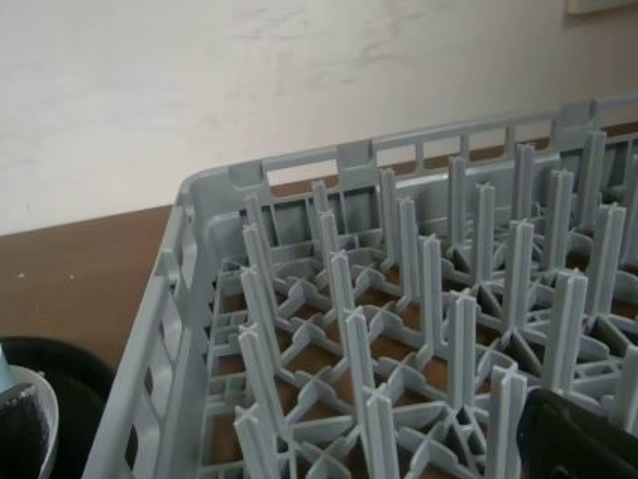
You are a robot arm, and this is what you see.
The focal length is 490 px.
| depth to the spot at pixel x=505, y=60 | 591 millimeters |
| the spot at pixel x=251, y=437 vs the spot at pixel x=129, y=200 farther | the spot at pixel x=129, y=200 |
| real distance the spot at pixel x=251, y=437 to the spot at pixel x=35, y=316 | 345 millimeters |
| point-to-point distance the spot at pixel x=362, y=358–the spot at pixel x=457, y=265 | 183 millimeters |
